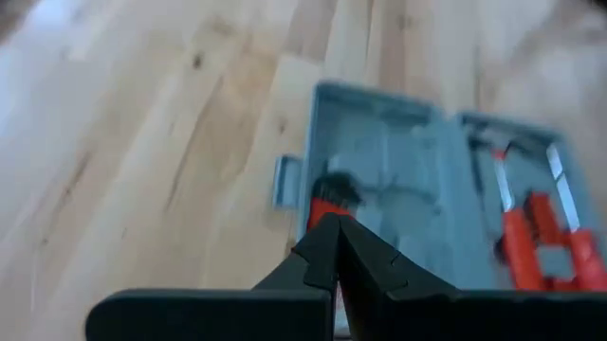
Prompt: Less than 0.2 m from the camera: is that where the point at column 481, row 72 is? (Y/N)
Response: N.

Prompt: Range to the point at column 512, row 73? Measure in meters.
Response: 0.362

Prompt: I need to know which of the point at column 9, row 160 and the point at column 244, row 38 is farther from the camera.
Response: point at column 244, row 38

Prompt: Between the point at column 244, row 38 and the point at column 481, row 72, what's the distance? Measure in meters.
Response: 0.268

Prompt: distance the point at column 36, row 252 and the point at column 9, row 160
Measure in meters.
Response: 0.071

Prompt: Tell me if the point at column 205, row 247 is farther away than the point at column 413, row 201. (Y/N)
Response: N.

